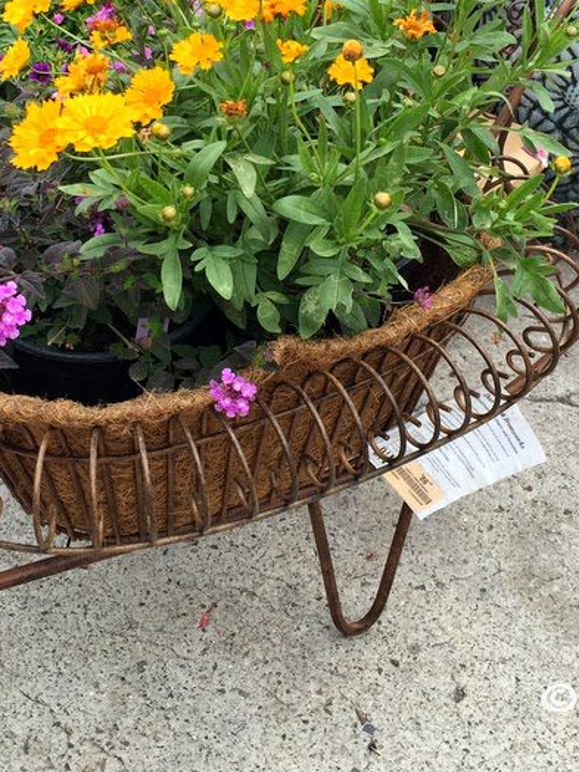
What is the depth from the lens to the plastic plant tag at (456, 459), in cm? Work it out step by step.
Edge pixels: (402, 500), (534, 432)
True size across the line of sight ~ 21.4 cm
Size in pixels = sqrt((534 - 402)**2 + (500 - 432)**2) = 148 px
Focal length ~ 1200 px
Distance from the camera = focal length * true size / size in pixels = 1200 * 21.4 / 148 = 173.5 cm
